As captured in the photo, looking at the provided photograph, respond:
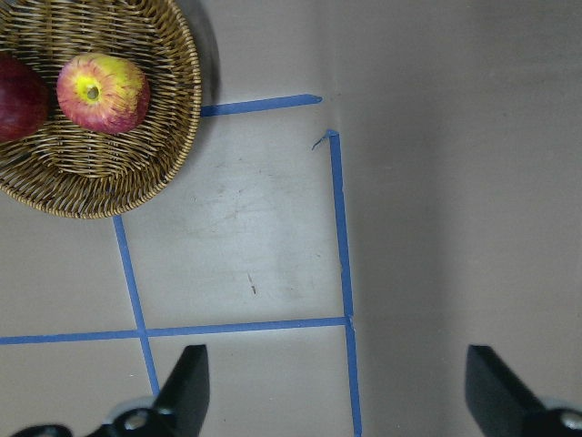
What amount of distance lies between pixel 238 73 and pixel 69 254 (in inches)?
10.75

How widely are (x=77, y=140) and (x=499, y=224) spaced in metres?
0.43

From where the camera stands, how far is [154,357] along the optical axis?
0.50m

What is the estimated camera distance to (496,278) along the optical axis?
0.44m

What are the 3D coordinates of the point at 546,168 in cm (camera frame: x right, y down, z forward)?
(23.7, -4.7, 40.6)

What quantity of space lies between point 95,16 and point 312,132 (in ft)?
0.75

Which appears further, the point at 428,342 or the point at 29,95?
the point at 428,342

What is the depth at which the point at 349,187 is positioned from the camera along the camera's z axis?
1.392 ft

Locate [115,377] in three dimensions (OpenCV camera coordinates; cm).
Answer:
(-22.1, 19.3, 51.3)

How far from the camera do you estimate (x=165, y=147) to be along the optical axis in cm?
41.3

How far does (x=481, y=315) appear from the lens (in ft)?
1.49

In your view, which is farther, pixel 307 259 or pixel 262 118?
pixel 307 259

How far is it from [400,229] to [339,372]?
7.20 inches

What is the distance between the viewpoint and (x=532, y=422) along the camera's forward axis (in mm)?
96

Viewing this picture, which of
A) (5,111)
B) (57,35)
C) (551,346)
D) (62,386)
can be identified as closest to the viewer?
(5,111)

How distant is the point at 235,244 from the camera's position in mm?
451

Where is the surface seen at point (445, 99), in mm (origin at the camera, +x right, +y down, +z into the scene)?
(136, -109, 394)

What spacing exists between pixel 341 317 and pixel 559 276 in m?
0.23

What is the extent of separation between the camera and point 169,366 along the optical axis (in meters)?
0.50

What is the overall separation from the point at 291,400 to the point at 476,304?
0.24 m

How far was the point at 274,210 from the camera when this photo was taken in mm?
437

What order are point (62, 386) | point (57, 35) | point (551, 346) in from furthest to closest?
point (62, 386) > point (551, 346) > point (57, 35)

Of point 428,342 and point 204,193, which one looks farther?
point 428,342
